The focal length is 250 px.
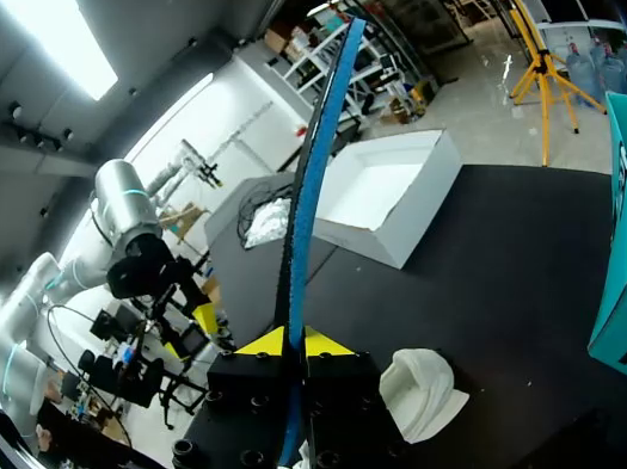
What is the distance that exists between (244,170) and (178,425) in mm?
4057

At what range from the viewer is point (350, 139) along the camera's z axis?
10.910 ft

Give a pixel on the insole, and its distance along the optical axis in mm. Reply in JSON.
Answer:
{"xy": [312, 196], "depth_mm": 80}

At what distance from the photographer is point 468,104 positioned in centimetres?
205.0

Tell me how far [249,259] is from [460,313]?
2.655 feet

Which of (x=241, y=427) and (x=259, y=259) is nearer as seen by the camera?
(x=241, y=427)

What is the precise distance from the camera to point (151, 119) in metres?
3.562

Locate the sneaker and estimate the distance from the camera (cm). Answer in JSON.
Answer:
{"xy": [425, 393], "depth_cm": 18.0}

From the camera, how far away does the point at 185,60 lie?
3.516m

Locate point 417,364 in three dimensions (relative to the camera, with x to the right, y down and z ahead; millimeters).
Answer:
(97, 117, 195)

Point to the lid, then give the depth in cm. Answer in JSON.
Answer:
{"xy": [389, 196], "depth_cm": 60.1}

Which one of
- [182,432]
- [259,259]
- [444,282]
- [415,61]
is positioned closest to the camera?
[444,282]

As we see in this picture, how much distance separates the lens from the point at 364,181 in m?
0.737

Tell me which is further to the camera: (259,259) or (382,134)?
(382,134)

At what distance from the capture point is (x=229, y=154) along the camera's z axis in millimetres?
4184

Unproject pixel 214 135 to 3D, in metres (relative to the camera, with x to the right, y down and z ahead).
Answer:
(-1.821, -1.865, 4.211)

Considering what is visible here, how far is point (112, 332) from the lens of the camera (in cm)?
301.4

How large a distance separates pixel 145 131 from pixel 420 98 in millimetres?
4485

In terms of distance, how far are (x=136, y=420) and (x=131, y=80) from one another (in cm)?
546.4

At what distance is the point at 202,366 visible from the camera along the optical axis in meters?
1.656
